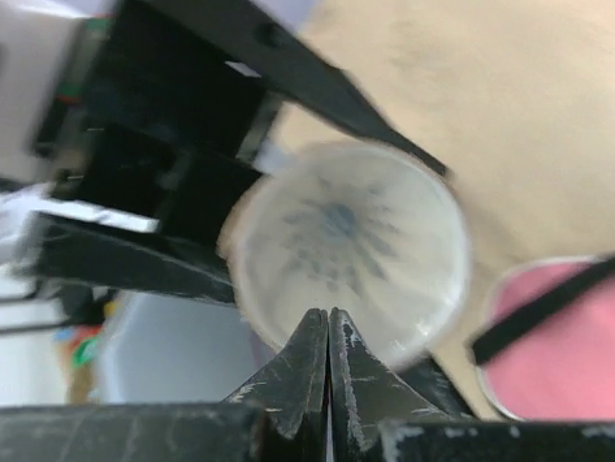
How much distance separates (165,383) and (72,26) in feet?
2.131

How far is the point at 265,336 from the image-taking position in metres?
0.146

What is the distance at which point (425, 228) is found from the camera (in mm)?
154

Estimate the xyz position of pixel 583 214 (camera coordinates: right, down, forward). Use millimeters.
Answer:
(185, -11, 333)

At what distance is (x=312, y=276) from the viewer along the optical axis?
0.162 meters

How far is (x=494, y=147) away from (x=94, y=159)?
0.311m

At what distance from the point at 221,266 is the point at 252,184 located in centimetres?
4.6

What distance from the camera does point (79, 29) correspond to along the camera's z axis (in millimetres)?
171

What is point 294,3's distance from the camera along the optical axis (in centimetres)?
67.5

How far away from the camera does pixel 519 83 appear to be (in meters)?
0.396

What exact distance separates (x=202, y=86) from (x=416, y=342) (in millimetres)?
121

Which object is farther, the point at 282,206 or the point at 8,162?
the point at 8,162

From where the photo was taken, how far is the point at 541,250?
13.76 inches

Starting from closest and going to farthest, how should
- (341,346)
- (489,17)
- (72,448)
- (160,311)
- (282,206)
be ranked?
(72,448), (341,346), (282,206), (489,17), (160,311)

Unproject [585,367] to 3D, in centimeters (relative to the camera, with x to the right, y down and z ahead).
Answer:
(15.3, 7.5, 26.9)

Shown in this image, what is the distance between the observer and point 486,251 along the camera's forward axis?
15.11 inches

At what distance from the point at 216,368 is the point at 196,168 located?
0.475m

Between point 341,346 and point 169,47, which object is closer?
point 341,346

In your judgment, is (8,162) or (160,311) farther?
(160,311)

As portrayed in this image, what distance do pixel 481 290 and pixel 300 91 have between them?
0.849 feet

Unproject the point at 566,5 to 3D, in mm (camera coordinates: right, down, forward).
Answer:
(193, -168, 379)

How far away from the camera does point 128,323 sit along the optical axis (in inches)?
35.17

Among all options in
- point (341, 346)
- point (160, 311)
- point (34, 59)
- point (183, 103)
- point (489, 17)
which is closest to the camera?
point (341, 346)
